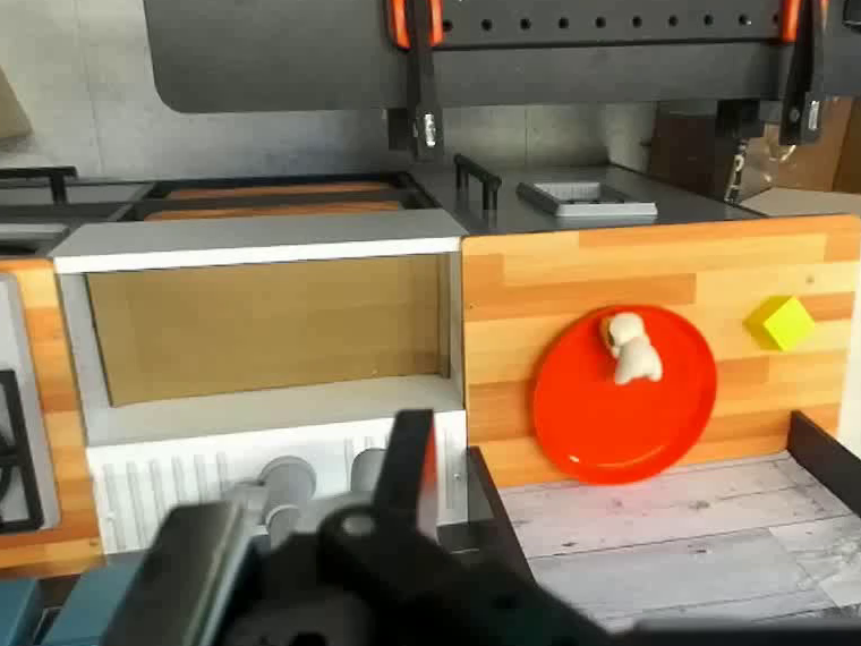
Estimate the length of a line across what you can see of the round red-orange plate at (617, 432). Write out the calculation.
Physical size ~ 17.8 cm
Edge pixels: (534, 394), (715, 394)
Size in the image = 715 - 534 = 181 px
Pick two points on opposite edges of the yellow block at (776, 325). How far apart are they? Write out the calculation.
Physical size ~ 5.7 cm
Edge pixels: (757, 343), (801, 305)
Size in the image = sqrt((801 - 757)**2 + (343 - 305)**2) = 58 px
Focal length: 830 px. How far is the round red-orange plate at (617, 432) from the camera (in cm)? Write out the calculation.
Depth = focal length * physical size / size in the image = 830 * 17.8 / 181 = 81.6 cm
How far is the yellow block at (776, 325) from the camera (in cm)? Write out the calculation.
Depth = focal length * physical size / size in the image = 830 * 5.7 / 58 = 81.6 cm
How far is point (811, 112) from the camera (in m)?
0.614
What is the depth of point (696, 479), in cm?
85.3
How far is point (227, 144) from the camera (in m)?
1.184
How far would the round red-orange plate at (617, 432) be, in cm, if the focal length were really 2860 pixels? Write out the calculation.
Depth = focal length * physical size / size in the image = 2860 * 17.8 / 181 = 281.3 cm
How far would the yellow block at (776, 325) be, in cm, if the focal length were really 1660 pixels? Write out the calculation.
Depth = focal length * physical size / size in the image = 1660 * 5.7 / 58 = 163.1 cm
